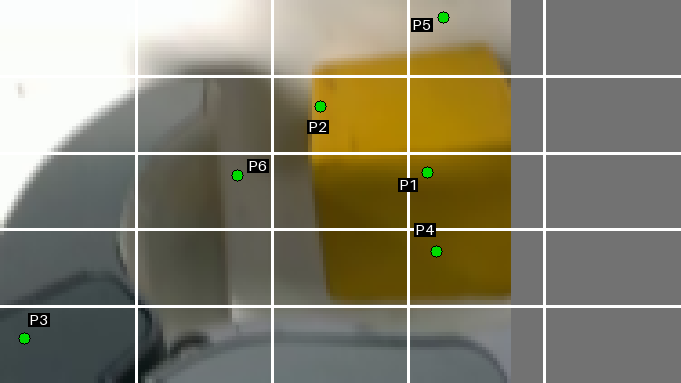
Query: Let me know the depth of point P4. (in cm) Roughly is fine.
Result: 12cm
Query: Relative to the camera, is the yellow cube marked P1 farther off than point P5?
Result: nope
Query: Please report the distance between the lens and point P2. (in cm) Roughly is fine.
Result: 13cm
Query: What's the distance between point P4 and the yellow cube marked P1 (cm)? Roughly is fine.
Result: 2cm
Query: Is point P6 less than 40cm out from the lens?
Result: yep
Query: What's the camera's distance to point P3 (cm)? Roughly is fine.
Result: 7cm
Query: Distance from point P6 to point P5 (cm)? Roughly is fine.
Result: 7cm
